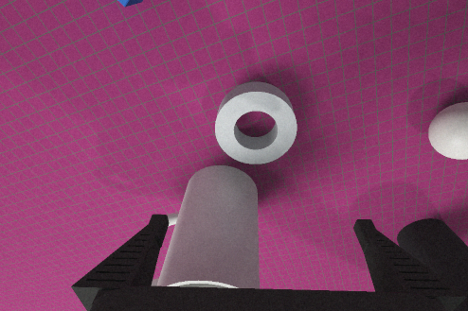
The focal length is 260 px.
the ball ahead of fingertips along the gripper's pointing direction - 2.2 in.
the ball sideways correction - 5.2 in to the right.
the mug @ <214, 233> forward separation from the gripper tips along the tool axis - 0.8 in.
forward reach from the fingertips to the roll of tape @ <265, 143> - 3.2 in.
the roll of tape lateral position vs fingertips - 0.3 in to the right.
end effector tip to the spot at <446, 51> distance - 6.5 in.
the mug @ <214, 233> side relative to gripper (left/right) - Left.
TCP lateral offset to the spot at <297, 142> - 1.4 in to the right.
